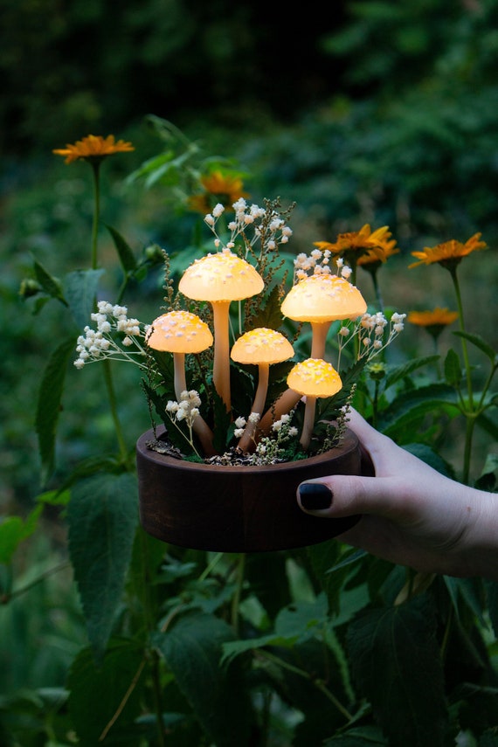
The small mushroom near (220, 293) width? [centimeters]
approx. 5.2 cm
Planning a pinch grasp on the green leaf near (102, 548): how wide is it? [centimeters]
approx. 5.1 cm
Can you tell me whether the green leaf near (102, 548) or the small mushroom near (220, 293) is closer to the camera?
the small mushroom
What's the depth to the green stem near (469, 383)? [centimeters]
approx. 98.4 cm
What would the glowing mushroom cap near (323, 300) measure tip to tip? [centimeters]
approx. 5.5 cm
